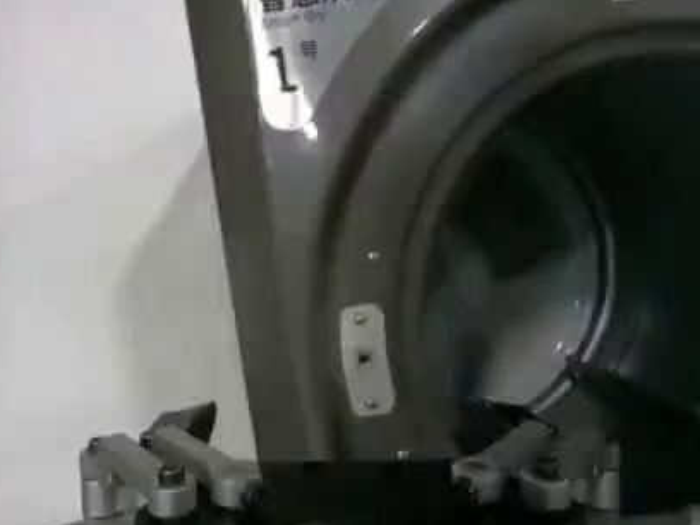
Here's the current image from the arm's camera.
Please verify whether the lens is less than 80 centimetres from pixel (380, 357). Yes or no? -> yes
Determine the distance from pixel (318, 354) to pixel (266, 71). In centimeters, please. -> around 26.1 centimetres
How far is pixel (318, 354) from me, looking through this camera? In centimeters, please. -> around 53.0 centimetres
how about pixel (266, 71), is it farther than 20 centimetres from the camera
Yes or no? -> yes
